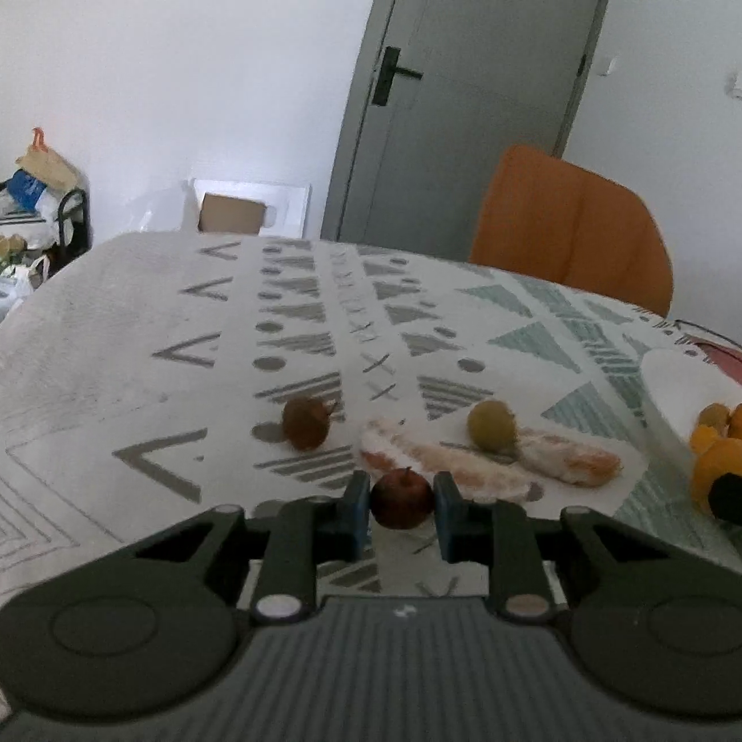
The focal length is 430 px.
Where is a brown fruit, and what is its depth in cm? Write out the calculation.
Pixel: (403, 495)
Opposite edges: (385, 474), (416, 525)
Size in the image = √((416 - 385)² + (525 - 474)²) = 60 px
Actual size ≈ 2.0 cm
Distance from the camera = focal length · actual size / size in the image = 430 · 2.0 / 60 = 14.3 cm
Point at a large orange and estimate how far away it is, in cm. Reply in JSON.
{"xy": [729, 454], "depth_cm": 13.5}
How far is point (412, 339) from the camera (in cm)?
28.4
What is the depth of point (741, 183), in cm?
72.0
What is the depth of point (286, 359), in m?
0.23
